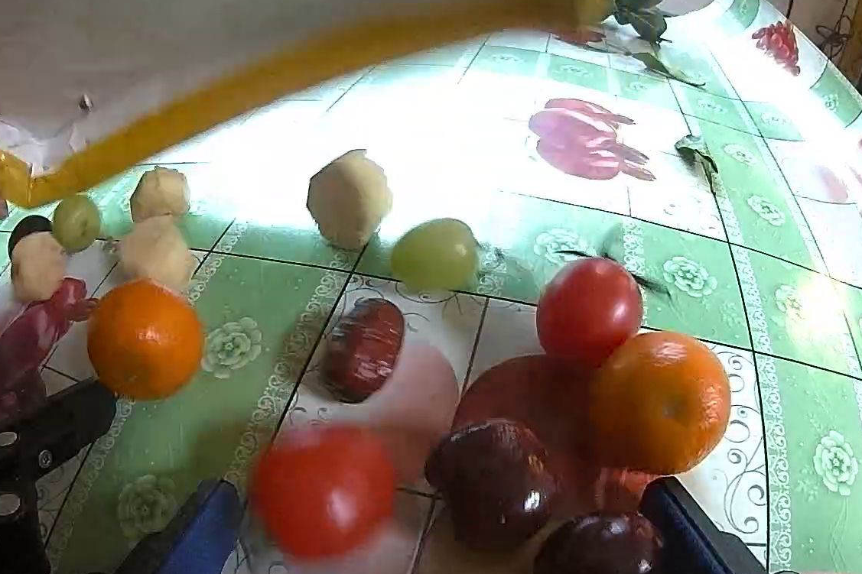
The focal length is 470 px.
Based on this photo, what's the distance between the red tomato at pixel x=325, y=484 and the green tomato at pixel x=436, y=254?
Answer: around 7.6 centimetres
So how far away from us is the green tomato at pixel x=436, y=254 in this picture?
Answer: around 13.9 centimetres
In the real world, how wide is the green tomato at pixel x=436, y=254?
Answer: around 2.7 centimetres
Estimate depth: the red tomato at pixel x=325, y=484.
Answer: around 9.4 centimetres
